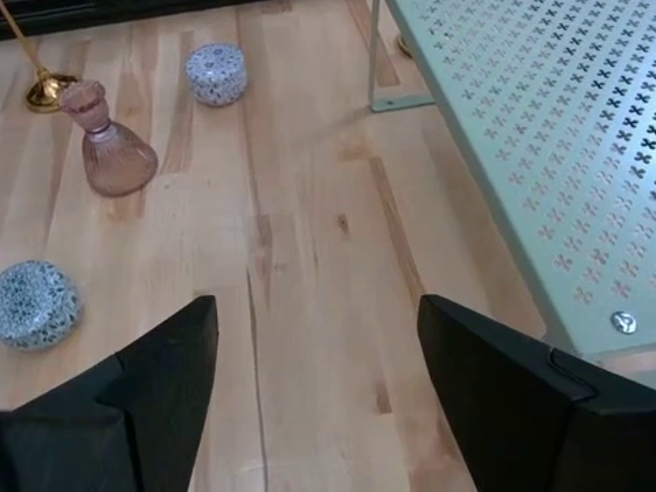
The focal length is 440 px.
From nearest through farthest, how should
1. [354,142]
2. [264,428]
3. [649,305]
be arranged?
1. [649,305]
2. [264,428]
3. [354,142]

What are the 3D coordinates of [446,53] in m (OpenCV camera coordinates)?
(0.072, -0.118, 0.279)

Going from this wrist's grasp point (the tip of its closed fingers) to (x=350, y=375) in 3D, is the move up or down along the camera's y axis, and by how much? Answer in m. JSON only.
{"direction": "down", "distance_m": 0.070}

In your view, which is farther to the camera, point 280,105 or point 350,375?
point 280,105

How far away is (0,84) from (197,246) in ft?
1.202

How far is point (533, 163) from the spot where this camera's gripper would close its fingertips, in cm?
16.8

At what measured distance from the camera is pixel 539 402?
0.068 metres

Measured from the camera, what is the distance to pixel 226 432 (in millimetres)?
287

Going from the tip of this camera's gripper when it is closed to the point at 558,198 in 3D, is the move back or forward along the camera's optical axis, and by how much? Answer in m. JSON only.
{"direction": "forward", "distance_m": 0.107}

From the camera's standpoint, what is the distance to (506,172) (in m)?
0.227

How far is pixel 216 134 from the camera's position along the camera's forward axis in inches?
17.25

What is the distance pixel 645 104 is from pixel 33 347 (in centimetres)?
41.3

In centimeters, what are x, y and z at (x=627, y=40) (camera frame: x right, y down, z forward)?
(18.0, -12.4, 28.2)

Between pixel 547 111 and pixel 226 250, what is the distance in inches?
9.63

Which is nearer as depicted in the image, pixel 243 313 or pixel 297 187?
pixel 243 313

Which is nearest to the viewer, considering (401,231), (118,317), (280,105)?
(118,317)

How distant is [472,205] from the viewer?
0.385m

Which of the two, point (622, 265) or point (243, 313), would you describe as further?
point (243, 313)

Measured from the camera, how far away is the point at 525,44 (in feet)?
0.927

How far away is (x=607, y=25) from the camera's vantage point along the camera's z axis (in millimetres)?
292

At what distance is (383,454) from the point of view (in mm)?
281

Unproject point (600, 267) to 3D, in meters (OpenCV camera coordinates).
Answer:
(0.115, 0.009, 0.197)

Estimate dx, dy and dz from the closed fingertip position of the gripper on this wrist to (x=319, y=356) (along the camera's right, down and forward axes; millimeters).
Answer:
(-7, 59, 205)

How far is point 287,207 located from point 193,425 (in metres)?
0.312

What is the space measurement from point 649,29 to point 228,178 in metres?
0.319

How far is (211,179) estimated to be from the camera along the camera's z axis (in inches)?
15.97

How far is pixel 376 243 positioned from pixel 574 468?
30.6 cm
